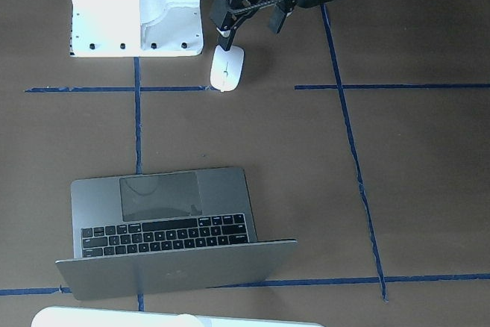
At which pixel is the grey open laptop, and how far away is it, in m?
(114, 244), 0.852 m
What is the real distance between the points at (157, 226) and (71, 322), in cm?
42.2
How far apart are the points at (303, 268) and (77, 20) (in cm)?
66.8
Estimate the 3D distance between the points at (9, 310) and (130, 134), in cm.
38.1
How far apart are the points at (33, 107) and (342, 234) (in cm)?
61.1
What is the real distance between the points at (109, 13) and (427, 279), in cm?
78.0
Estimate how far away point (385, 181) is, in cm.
93.8
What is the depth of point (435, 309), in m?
0.845
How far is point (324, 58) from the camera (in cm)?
106.0
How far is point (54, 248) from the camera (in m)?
0.858
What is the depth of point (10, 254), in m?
0.849
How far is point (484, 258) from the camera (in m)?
0.884
